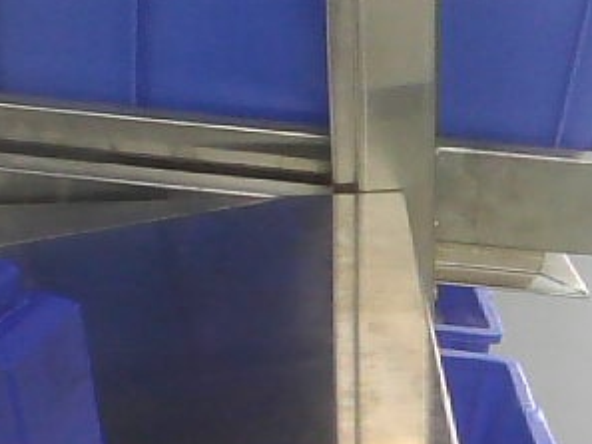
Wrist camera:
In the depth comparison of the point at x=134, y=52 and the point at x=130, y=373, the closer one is the point at x=130, y=373.
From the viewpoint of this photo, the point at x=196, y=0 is 633 mm away.
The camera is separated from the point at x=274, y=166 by 638 mm.
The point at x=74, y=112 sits 634 mm from the camera.
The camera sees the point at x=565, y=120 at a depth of 645 mm.
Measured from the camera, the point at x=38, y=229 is 575 mm away.
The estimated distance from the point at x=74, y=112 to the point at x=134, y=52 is 56 mm.
